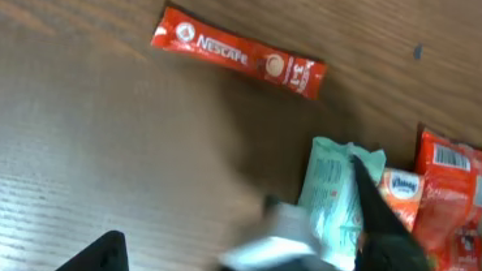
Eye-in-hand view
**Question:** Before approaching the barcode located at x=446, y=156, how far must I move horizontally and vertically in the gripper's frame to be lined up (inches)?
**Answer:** Go 8.3 inches to the right and 6.5 inches down.

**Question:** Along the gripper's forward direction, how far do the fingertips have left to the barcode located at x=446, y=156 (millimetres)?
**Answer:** Approx. 294 millimetres.

